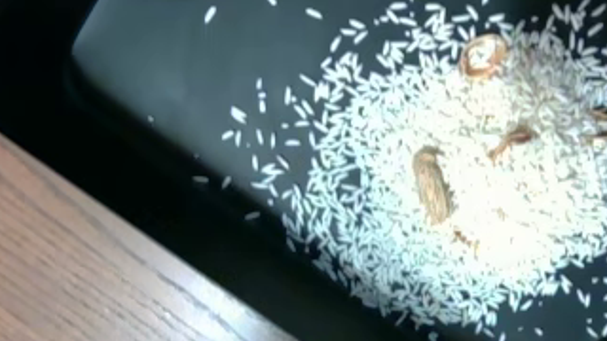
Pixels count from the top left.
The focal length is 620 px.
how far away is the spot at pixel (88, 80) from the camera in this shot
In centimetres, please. 27.1 cm
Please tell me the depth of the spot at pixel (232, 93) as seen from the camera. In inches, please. 10.1 in
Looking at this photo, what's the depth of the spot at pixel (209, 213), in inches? 10.5 in
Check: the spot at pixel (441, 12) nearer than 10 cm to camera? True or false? false
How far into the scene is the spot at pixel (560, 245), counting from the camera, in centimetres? 23.5 cm
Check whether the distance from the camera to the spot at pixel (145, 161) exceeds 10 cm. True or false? true
